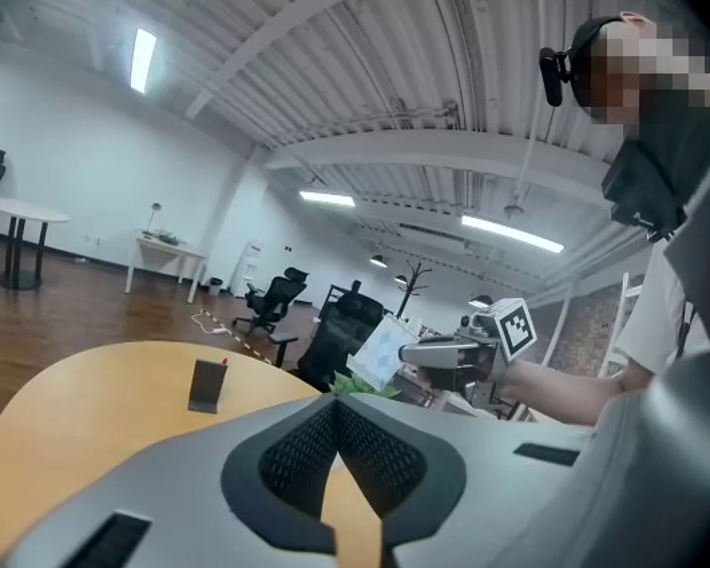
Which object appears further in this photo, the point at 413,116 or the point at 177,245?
the point at 177,245

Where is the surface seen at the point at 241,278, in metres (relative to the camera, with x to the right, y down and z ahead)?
(-2.304, -0.115, 3.717)

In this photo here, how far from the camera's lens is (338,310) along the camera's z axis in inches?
56.87

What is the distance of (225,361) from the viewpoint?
0.483 meters

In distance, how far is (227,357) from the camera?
0.706m

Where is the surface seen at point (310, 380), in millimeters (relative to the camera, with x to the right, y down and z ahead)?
(-299, 674, 1297)

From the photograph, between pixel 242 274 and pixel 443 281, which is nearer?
pixel 242 274

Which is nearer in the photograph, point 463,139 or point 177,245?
point 463,139

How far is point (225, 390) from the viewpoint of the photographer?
524 millimetres

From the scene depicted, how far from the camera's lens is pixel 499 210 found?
2.662 m

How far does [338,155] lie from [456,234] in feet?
8.113

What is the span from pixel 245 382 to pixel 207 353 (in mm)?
212

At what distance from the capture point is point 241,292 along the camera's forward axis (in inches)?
149.48

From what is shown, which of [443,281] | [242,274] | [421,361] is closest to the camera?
[421,361]

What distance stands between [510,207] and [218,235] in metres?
4.250

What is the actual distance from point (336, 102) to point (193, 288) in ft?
10.181

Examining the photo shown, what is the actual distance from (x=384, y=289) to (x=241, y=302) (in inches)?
137.63

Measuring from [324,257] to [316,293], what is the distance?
1111 millimetres

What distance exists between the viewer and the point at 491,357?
0.770ft

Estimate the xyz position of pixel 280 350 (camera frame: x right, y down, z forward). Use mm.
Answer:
(-464, 421, 1168)

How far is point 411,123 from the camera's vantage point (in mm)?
1860

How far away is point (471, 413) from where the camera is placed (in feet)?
9.481

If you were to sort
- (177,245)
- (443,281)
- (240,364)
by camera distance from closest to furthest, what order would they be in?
(240,364)
(177,245)
(443,281)
